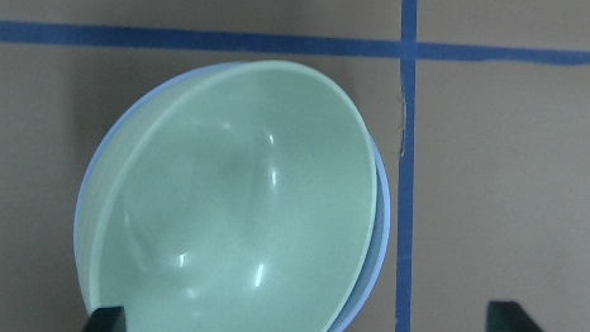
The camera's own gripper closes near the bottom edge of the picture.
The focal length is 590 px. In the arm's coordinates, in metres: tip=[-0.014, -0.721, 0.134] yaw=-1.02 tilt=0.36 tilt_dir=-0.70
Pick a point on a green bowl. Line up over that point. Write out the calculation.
Green bowl: at (225, 204)
Spot straight below the gripper: (192, 226)
Gap right in the picture ≈ 0.016 m
Gap up in the picture ≈ 0.009 m
Picture right, in the arm's axes = (cos(yaw), sin(yaw)) = (cos(-1.02), sin(-1.02)) = (0.523, -0.852)
Picture up, in the arm's axes = (-sin(yaw), cos(yaw)) = (0.852, 0.523)
Move = gap right × picture right + gap up × picture up = 0.016 × (0.523, -0.852) + 0.009 × (0.852, 0.523) = (0.016, -0.009) m
Target = tip + move = (-0.014, -0.721) + (0.016, -0.009) = (0.002, -0.730) m
Length of the move = √(0.016² + (-0.009)²) = 0.018 m
Already lined up (within 0.02 m)? 0.018 < 0.02, so yes
